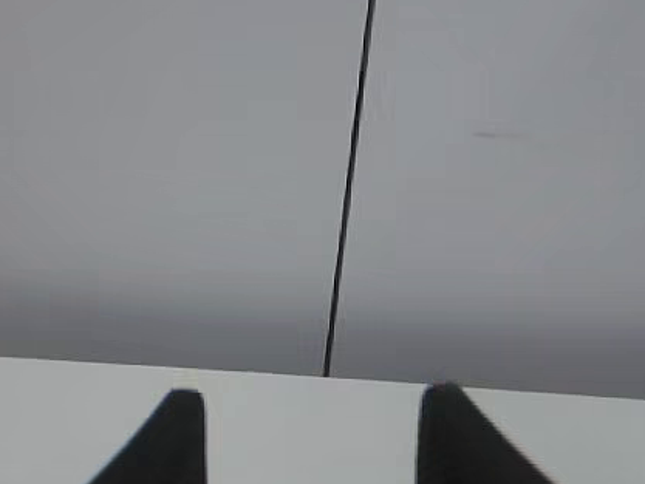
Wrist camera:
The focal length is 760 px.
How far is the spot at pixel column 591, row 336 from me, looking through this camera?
81.0 cm

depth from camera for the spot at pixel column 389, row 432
64.5 cm

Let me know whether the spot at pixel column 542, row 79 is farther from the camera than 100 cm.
no

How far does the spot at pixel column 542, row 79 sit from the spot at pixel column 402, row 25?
13.9 cm

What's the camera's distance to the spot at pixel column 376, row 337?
79.0 cm

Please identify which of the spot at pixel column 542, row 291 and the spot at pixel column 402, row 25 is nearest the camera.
the spot at pixel column 402, row 25

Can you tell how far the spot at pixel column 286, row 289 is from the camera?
76.3 cm

